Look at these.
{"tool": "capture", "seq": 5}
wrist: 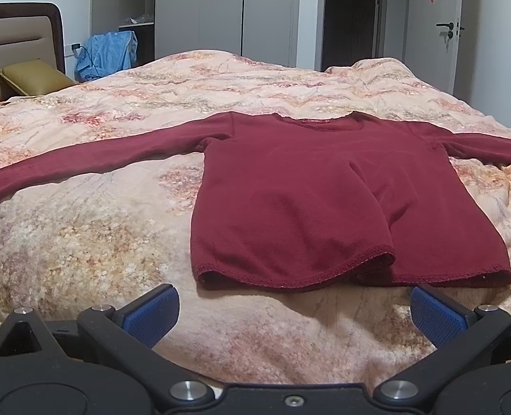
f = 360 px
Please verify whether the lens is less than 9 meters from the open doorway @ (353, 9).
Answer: yes
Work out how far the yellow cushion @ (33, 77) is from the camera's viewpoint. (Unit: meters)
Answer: 1.62 meters
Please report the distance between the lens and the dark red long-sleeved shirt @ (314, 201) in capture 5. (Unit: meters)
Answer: 0.40 meters
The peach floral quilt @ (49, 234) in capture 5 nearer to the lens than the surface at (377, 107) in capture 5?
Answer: yes
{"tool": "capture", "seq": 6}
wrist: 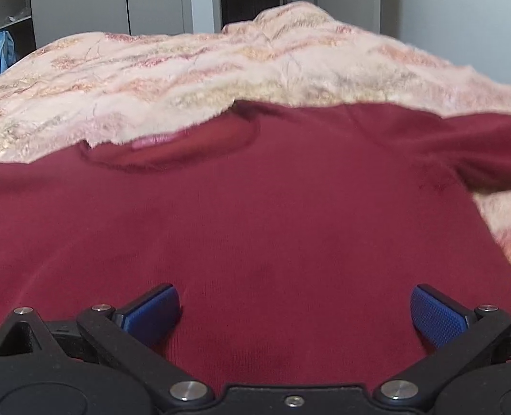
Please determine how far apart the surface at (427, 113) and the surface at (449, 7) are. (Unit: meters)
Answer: 1.90 meters
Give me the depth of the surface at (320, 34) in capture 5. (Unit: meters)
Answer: 2.89 meters
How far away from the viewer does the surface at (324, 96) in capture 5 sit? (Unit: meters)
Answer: 1.03 meters
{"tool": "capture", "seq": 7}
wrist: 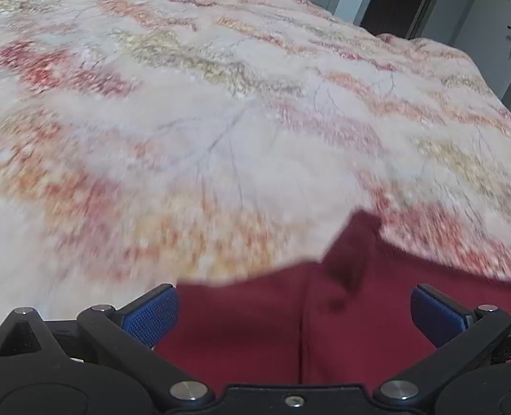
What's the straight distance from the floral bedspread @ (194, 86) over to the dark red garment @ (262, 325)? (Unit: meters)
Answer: 0.34 meters
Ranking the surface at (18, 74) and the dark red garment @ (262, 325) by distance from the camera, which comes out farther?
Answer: the surface at (18, 74)
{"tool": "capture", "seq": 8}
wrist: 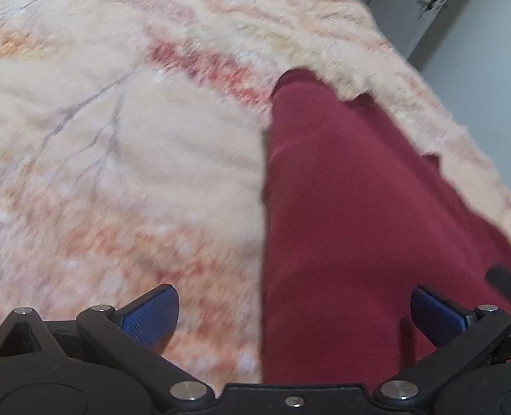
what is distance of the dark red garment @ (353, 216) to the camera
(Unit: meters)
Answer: 0.16 meters
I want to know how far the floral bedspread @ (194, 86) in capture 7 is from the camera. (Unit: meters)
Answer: 0.44 meters
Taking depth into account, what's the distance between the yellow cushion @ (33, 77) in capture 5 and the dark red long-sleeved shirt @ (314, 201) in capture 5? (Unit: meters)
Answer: 1.92 meters
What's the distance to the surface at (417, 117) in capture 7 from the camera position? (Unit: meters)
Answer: 0.60 meters
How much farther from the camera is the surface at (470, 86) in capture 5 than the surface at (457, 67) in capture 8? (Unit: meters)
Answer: 0.43 meters
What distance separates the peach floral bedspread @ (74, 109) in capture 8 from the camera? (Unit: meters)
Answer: 0.22 meters
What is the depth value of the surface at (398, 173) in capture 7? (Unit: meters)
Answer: 0.42 meters
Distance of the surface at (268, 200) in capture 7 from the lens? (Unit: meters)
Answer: 0.32 meters
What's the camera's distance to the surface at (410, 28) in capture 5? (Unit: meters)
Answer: 2.65 meters
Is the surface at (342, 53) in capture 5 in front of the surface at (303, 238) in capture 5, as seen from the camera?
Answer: no
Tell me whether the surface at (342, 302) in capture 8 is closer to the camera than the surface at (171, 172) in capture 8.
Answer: yes
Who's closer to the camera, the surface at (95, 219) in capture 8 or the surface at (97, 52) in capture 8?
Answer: the surface at (95, 219) in capture 8
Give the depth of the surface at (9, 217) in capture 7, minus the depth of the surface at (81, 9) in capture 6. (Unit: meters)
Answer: -2.01 meters
